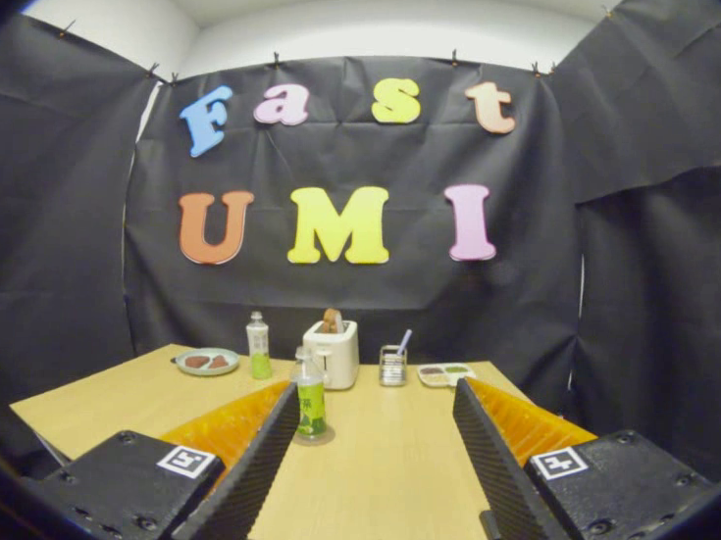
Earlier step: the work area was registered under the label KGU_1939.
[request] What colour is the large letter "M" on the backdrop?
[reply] Bright yellow.
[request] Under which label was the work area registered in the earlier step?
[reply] KGU_1939.
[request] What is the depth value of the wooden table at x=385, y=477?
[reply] Looks like 15.6 in.
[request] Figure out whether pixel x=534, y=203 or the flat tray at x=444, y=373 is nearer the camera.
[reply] the flat tray at x=444, y=373
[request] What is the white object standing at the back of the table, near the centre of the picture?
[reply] It is a toaster with bread in it.
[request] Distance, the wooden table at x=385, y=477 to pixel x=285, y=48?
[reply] About 70.9 in apart.
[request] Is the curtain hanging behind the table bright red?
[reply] No, the curtain is black.
